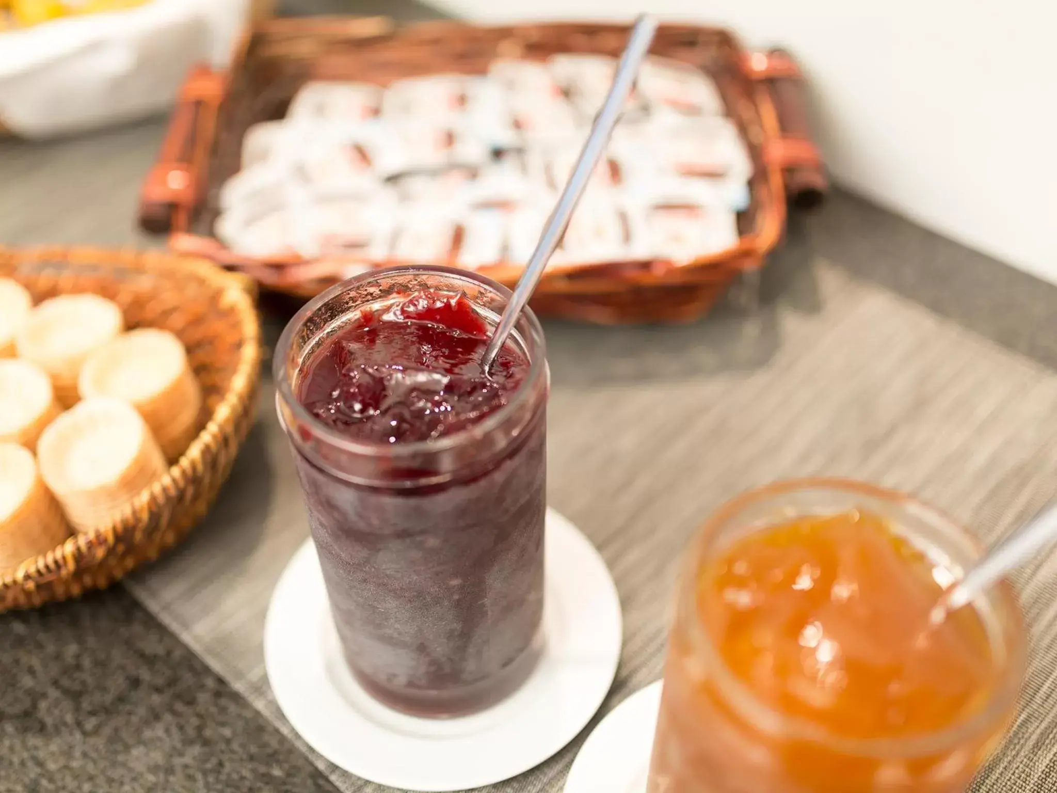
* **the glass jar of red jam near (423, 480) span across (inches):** 3
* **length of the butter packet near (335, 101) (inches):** 2
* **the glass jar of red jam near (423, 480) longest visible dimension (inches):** 6
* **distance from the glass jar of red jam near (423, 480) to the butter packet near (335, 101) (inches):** 14
